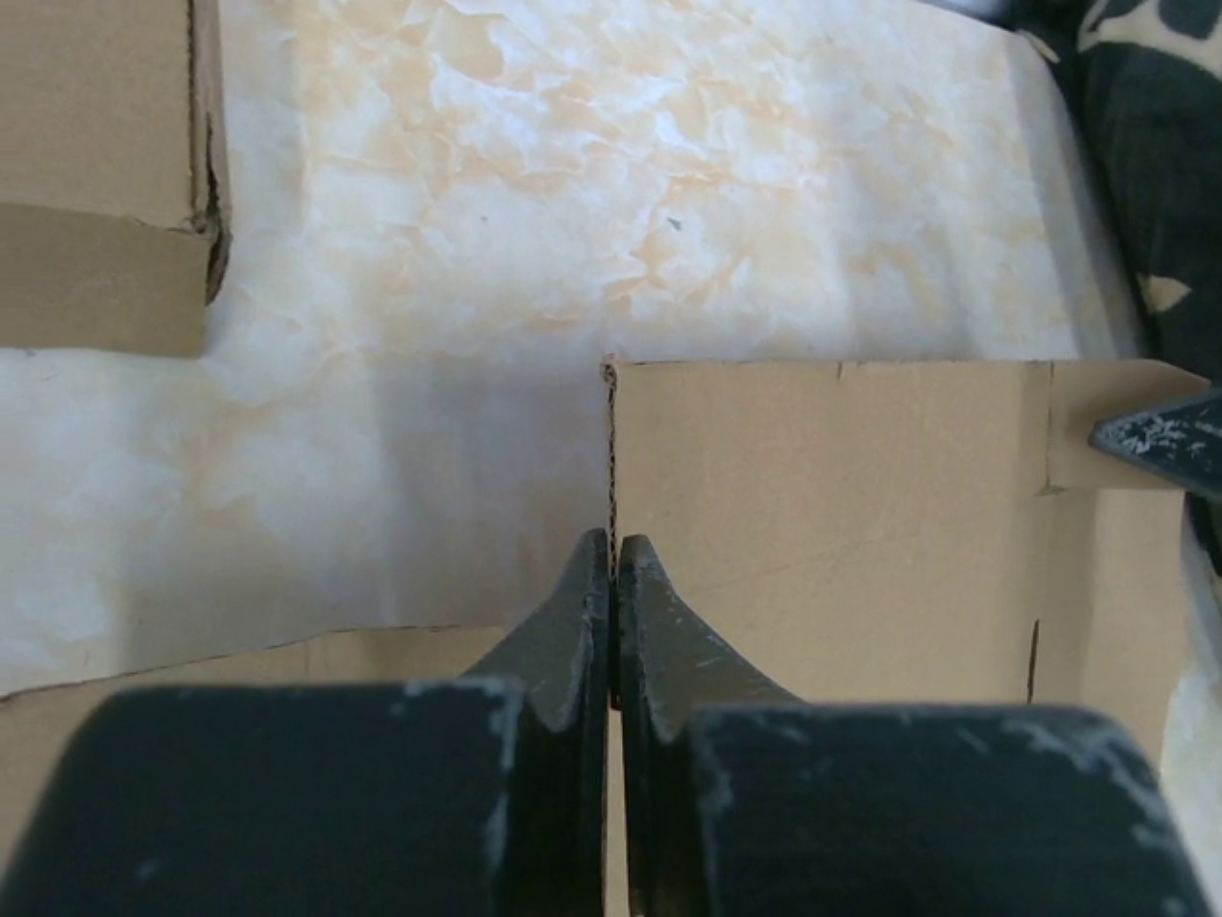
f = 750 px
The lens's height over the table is 0.234 meters.
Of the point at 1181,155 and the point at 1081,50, the point at 1181,155 is higher.
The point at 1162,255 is 0.040 meters above the table.
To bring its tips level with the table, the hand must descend 0.105 meters.
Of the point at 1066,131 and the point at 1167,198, the point at 1167,198 is higher.
